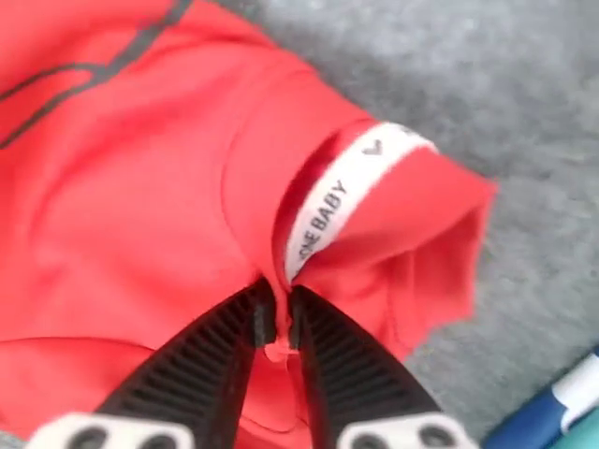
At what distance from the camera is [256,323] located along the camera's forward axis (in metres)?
0.117

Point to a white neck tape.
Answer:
(342, 201)

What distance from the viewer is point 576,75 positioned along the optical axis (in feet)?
0.361

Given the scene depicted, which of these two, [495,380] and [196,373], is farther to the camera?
[495,380]

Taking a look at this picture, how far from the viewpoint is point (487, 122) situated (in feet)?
0.383

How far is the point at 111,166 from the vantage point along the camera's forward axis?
12.7 centimetres

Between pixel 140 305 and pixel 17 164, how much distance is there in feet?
0.190

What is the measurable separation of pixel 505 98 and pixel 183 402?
10.8 centimetres

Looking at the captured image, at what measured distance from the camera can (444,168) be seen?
0.372 ft

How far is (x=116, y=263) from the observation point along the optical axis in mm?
141

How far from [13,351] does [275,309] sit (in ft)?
0.347

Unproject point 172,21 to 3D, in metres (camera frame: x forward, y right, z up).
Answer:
(0.109, -0.036, 0.052)

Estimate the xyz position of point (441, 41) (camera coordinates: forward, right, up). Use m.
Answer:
(0.108, 0.033, 0.047)

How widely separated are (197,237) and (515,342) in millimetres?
117

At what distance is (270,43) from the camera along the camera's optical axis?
0.361 ft

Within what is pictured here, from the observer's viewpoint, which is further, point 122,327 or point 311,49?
point 122,327

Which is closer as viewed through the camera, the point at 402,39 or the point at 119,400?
the point at 119,400

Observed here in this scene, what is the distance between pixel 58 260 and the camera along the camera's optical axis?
0.141 m
